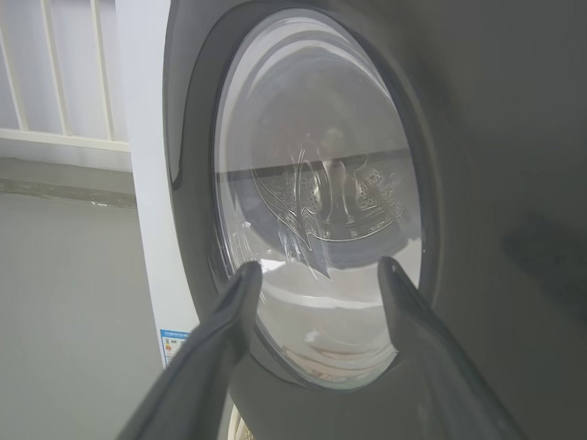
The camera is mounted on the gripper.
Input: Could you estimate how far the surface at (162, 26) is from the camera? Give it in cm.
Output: 37.7 centimeters
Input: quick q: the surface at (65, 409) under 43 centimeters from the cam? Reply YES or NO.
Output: NO
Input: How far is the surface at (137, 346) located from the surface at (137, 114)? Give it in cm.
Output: 53.4 centimeters
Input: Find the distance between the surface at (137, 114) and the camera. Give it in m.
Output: 0.421 meters
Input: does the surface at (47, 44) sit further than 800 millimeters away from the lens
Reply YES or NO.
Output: YES
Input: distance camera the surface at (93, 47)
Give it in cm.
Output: 124.5 centimeters
